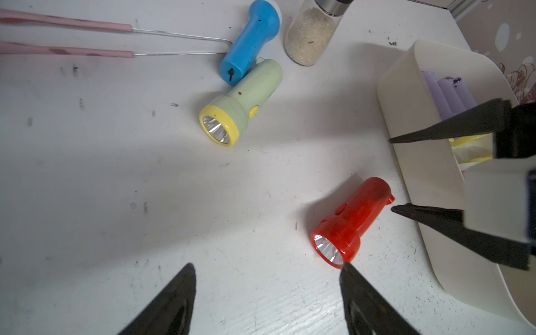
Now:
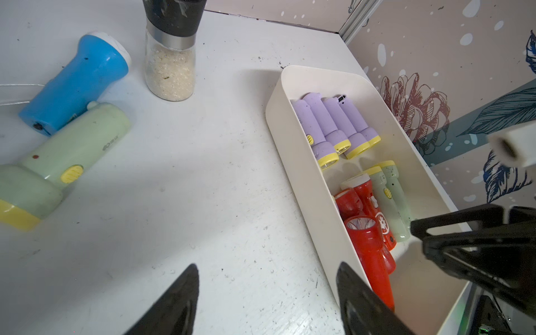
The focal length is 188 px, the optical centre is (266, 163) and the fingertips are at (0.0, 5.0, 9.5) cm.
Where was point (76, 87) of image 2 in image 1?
[253, 43]
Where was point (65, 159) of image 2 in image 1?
[253, 99]
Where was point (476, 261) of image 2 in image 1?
out of view
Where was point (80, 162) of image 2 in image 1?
[258, 103]
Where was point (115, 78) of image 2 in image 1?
[268, 40]
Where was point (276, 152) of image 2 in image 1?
[384, 126]
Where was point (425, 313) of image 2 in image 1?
out of view
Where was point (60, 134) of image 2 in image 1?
[247, 79]
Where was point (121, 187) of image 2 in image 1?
[272, 131]
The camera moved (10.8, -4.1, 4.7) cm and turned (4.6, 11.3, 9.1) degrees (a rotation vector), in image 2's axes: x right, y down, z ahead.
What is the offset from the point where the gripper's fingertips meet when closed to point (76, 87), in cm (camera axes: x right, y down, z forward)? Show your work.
Same point in image 1: (253, 43)
Lens distortion: small
Without the rotation = (253, 43) rotated by (-4.6, -11.3, -9.1) degrees = (198, 65)
Parallax in x = 198 − 76 = 122 px
Pixels from centre = 198 − 266 = -68 px
Depth = (focal length × move right − pixels from centre × move ahead) ÷ parallax = (188 × 10.8 − (-68) × 4.7) ÷ 122 = (2030.4 − (-319.6)) ÷ 122 = 2350 ÷ 122 = 19.3 cm
Right of the camera ≈ -19.7 cm
Down from the camera ≈ -7.3 cm
From the fingertips = (right, down, depth) − fingertips = (-19.7, -7.3, 19.3) − (0.0, 5.0, 9.5) = (-19.7, -12.3, 9.8) cm
Between the fingers? no
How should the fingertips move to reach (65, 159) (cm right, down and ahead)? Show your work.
Same point in image 1: (253, 99)
Lens distortion: small
Without the rotation = (253, 99) rotated by (-4.6, -11.3, -9.1) degrees = (207, 119)
Parallax in x = 207 − 65 = 142 px
Pixels from centre = 207 − 266 = -59 px
Depth = (focal length × move right − pixels from centre × move ahead) ÷ parallax = (188 × 10.8 − (-59) × 4.7) ÷ 142 = (2030.4 − (-277.3)) ÷ 142 = 2307.7 ÷ 142 = 16.3 cm
Right of the camera = (x − centre x) × depth ÷ focal length = (65 − 266) × 16.3 ÷ 188 = -17.4 cm
Down from the camera = (y − centre y) × depth ÷ focal length = (159 − 163) × 16.3 ÷ 188 = -0.3 cm
From the fingertips = (right, down, depth) − fingertips = (-17.4, -0.3, 16.3) − (0.0, 5.0, 9.5) = (-17.4, -5.3, 6.8) cm
Between the fingers? no
